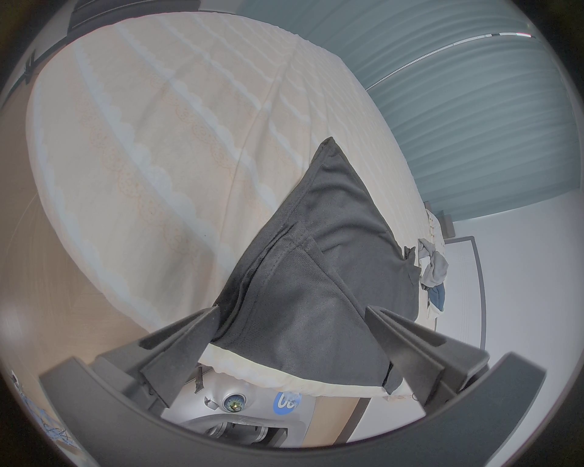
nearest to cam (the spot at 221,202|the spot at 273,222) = the spot at 221,202
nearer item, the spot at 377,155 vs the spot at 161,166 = the spot at 161,166
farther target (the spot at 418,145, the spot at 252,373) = the spot at 418,145
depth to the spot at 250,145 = 6 inches
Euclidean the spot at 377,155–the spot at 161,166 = 22 inches
